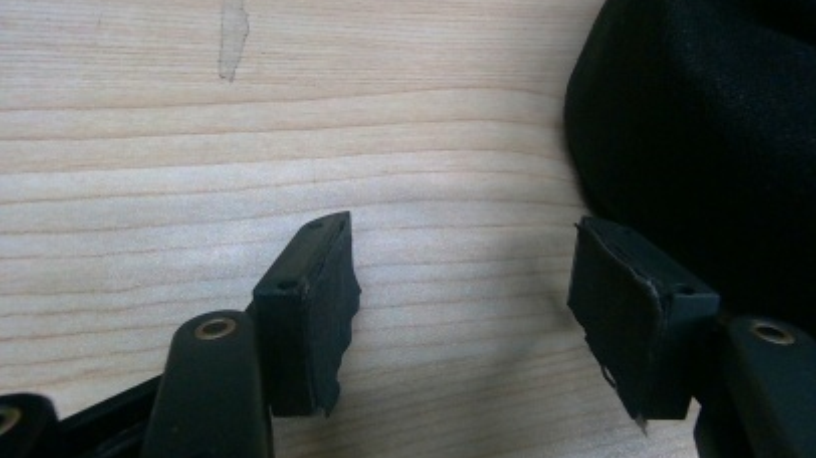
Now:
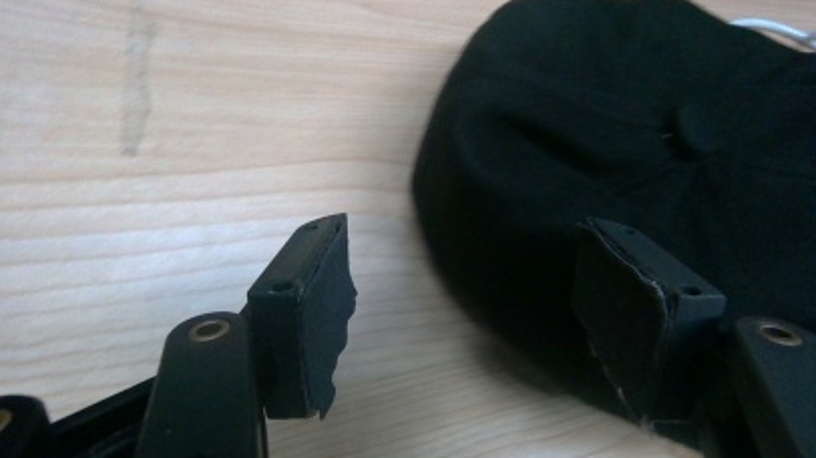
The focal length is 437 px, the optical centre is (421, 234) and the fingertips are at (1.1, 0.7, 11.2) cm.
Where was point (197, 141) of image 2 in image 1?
[302, 65]
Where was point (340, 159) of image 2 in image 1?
[470, 86]
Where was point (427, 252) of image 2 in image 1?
[580, 201]
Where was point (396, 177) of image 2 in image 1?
[539, 109]
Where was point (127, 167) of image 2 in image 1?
[224, 94]
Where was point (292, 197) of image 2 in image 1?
[413, 130]
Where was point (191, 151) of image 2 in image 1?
[296, 76]
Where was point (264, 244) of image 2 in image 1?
[379, 182]
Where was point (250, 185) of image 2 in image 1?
[364, 115]
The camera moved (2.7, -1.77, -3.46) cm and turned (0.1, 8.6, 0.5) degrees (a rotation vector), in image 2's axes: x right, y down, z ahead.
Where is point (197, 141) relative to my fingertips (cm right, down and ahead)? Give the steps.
In image 1: (302, 65)
Lens distortion: small
Corrected for the turn = (302, 65) rotated by (-0.1, -8.6, -0.5) degrees = (226, 58)
Disparity in y = 58 - 141 = -83 px
Pixels from centre = 58 - 234 = -176 px
Depth = (focal length * move down - pixels from centre * move ahead) / disparity = (437 * (-1.77) - (-176) * (-3.46)) / (-83) = (-773.49 - 608.96) / (-83) = -1382.45 / (-83) = 16.7 cm
Right of the camera = (x - centre x) * depth / focal length = (197 - 421) * 16.7 / 437 = -8.6 cm
Down from the camera = (y - centre y) * depth / focal length = (141 - 234) * 16.7 / 437 = -3.6 cm
From the fingertips = (right, down, depth) - fingertips = (-8.6, -3.6, 16.7) - (1.1, 0.7, 11.2) = (-9.7, -4.3, 5.5) cm
If I closed now, would that point be between the fingertips? no
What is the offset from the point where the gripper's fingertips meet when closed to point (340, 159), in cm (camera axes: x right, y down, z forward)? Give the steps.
In image 1: (470, 86)
Lens distortion: small
Corrected for the turn = (470, 86) rotated by (-0.1, -8.6, -0.5) degrees = (403, 87)
Disparity in y = 87 - 159 = -72 px
Pixels from centre = 87 - 234 = -147 px
Depth = (focal length * move down - pixels from centre * move ahead) / disparity = (437 * (-1.77) - (-147) * (-3.46)) / (-72) = (-773.49 - 508.62) / (-72) = -1282.11 / (-72) = 17.8 cm
Right of the camera = (x - centre x) * depth / focal length = (340 - 421) * 17.8 / 437 = -3.3 cm
Down from the camera = (y - centre y) * depth / focal length = (159 - 234) * 17.8 / 437 = -3.1 cm
From the fingertips = (right, down, depth) - fingertips = (-3.3, -3.1, 17.8) - (1.1, 0.7, 11.2) = (-4.4, -3.8, 6.6) cm
If I closed now, would that point be between the fingertips? no
